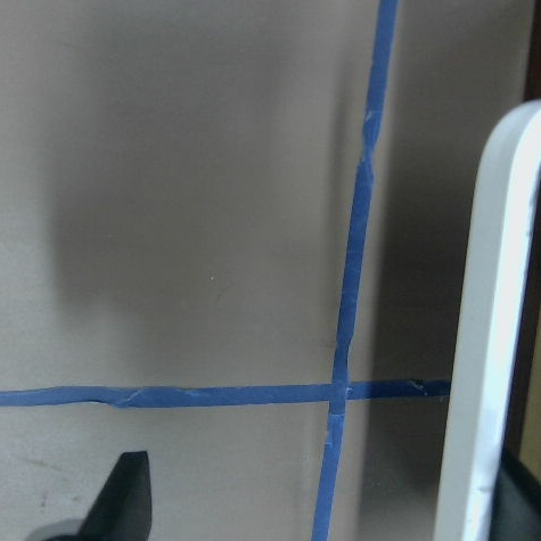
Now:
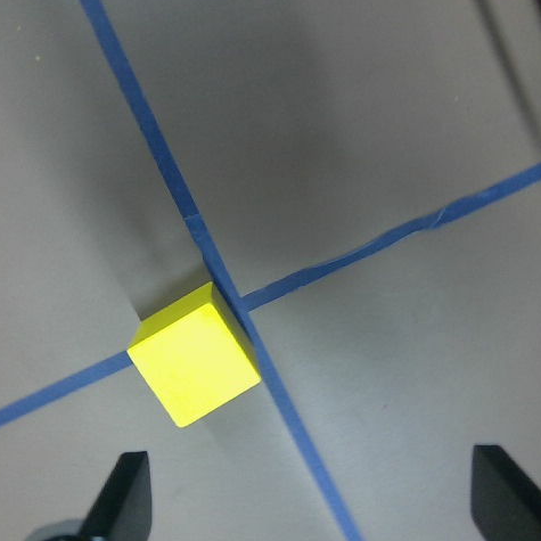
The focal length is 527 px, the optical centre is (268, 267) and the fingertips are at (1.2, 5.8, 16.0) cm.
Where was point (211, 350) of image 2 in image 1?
out of view
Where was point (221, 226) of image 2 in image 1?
out of view
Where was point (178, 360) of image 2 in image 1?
out of view
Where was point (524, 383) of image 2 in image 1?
out of view
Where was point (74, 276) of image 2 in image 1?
out of view
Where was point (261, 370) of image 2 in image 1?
out of view
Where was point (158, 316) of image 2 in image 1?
out of view
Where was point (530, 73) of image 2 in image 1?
[302, 293]
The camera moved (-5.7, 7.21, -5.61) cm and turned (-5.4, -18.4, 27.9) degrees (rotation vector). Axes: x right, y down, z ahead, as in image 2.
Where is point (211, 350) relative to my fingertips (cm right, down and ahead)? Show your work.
In image 1: out of view, so can't triangulate
Depth by eye ≈ 26.9 cm
Right of the camera = (x - centre x) * depth / focal length = (211 - 268) * 26.9 / 527 = -2.9 cm
Down from the camera = (y - centre y) * depth / focal length = (350 - 267) * 26.9 / 527 = 4.2 cm
Offset = (right, down, depth) - fingertips = (-2.9, 4.2, 26.9) - (1.2, 5.8, 16.0) = (-4.1, -1.6, 10.9) cm
Would closing now pinch that exact spot? no
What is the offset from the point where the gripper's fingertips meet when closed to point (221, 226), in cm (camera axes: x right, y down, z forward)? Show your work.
In image 1: out of view, so can't triangulate
Depth by eye ≈ 30.6 cm
Right of the camera = (x - centre x) * depth / focal length = (221 - 268) * 30.6 / 527 = -2.7 cm
Down from the camera = (y - centre y) * depth / focal length = (226 - 267) * 30.6 / 527 = -2.4 cm
Offset = (right, down, depth) - fingertips = (-2.7, -2.4, 30.6) - (1.2, 5.8, 16.0) = (-3.9, -8.2, 14.6) cm
Would closing now pinch that exact spot? no
